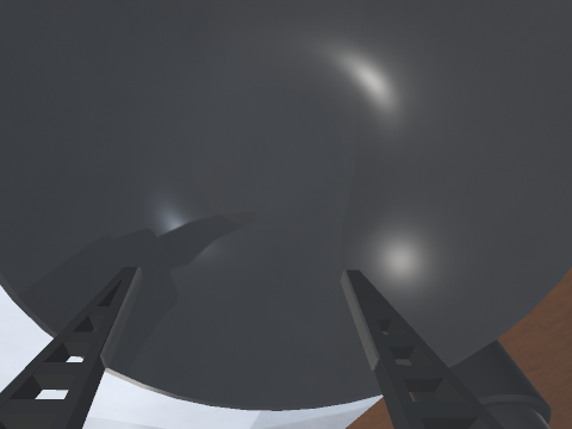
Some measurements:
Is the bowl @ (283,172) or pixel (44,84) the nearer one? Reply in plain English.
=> Pixel (44,84) is nearer.
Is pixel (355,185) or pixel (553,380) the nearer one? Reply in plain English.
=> Pixel (355,185) is nearer.
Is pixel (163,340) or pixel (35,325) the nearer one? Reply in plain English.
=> Pixel (163,340) is nearer.
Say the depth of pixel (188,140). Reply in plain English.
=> 0.14 m or so.
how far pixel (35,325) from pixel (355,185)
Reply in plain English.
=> Looks like 0.23 m.
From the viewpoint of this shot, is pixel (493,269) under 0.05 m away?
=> no
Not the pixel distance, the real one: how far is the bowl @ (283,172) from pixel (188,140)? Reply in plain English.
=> I'd say 0.05 m.
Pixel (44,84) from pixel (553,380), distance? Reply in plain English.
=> Roughly 2.22 m.
